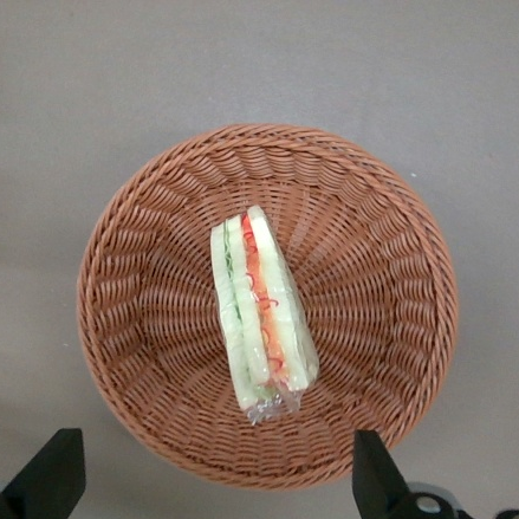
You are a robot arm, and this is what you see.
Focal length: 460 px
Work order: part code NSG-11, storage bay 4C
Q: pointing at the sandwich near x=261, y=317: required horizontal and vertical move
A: 17 millimeters to the right and 11 millimeters up in the tool frame.
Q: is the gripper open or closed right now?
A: Open, jaws apart
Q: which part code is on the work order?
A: The part code is NSG-11.
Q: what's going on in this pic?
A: A plastic-wrapped sandwich lies in a round brown woven basket on a grey surface, with two black gripper fingers at the bottom edge.
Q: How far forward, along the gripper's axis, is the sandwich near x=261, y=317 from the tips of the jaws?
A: I'd say 142 millimeters.
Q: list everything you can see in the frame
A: A woven basket, a wrapped sandwich, two black gripper fingers and a grey surface.
